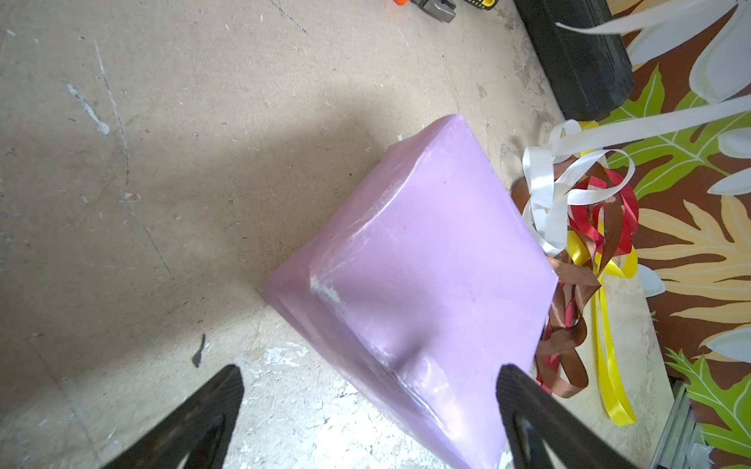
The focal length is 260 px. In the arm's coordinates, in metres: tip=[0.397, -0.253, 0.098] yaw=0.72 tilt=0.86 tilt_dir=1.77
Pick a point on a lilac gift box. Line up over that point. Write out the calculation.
Lilac gift box: at (415, 290)
Going straight down, the gripper lands at: (307, 349)
Gap right in the picture ≈ 0.024 m
Gap up in the picture ≈ 0.030 m
Picture right, in the arm's axes = (cos(yaw), sin(yaw)) = (cos(0.72), sin(0.72)) = (0.752, 0.659)
Picture up, in the arm's axes = (-sin(yaw), cos(yaw)) = (-0.659, 0.752)
Move = gap right · picture right + gap up · picture up = 0.024 · (0.752, 0.659) + 0.030 · (-0.659, 0.752) = (-0.002, 0.038) m
Target = tip + move = (0.397, -0.253) + (-0.002, 0.038) = (0.395, -0.215) m
Distance to move = √((-0.002)² + 0.038²) = 0.038 m
Lined up before moving (within 0.02 m)? 0.038 ≥ 0.02, so no
